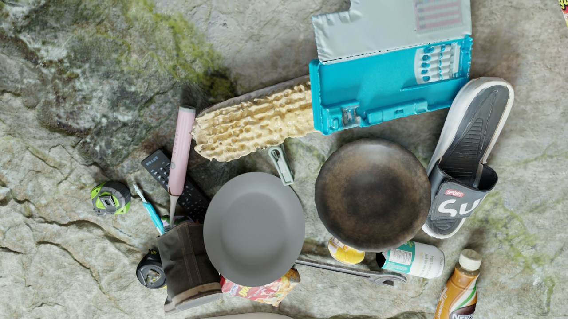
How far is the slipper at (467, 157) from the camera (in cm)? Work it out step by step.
Opposite edges: (481, 77), (448, 238)
True size across the line of sight: about 23.7 cm
Size in pixels = sqrt((481 - 448)^2 + (238 - 77)^2) = 164 px
Focal length: about 410 px
Distance = focal length * true size / size in pixels = 410 * 23.7 / 164 = 59.2 cm
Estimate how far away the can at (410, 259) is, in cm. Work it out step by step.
Opposite edges: (376, 253), (443, 267)
True size across the line of sight: about 11.4 cm
Size in pixels = sqrt((443 - 376)^2 + (267 - 253)^2) = 68 px
Distance = focal length * true size / size in pixels = 410 * 11.4 / 68 = 68.7 cm
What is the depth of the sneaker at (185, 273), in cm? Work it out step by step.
Opposite edges: (173, 227), (196, 306)
True size across the line of sight: about 13.8 cm
Size in pixels = sqrt((196 - 173)^2 + (306 - 227)^2) = 82 px
Distance = focal length * true size / size in pixels = 410 * 13.8 / 82 = 69.0 cm
